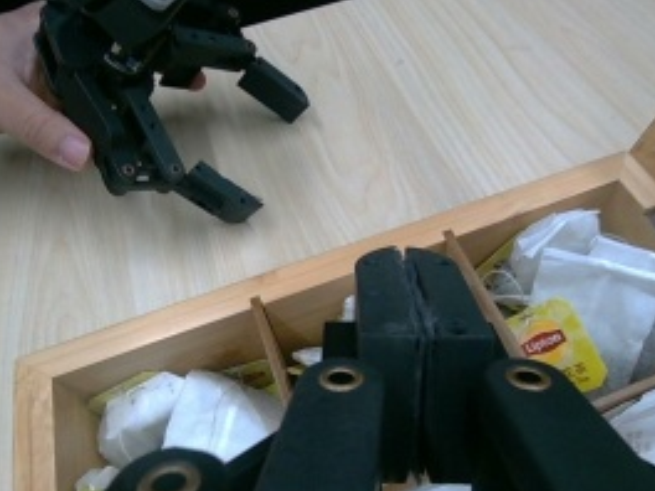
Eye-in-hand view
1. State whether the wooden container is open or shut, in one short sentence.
The wooden container is open.
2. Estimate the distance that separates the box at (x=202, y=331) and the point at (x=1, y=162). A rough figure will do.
249 millimeters
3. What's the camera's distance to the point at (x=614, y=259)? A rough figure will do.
172 millimeters
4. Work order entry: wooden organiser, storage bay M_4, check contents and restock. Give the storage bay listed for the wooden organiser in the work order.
Storage bay M_4
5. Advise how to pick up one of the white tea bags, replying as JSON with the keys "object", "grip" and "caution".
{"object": "white tea bag", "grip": "pinch lightly by an edge or the paper tag", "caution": "avoid squeezing hard, as the thin bag may tear"}
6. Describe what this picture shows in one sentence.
A black gripper is held over a divided wooden box of tea bags on a pale wood-grain table, while a hand holds another black gripper nearby.
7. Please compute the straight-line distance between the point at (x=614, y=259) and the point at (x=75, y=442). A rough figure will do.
182 millimeters
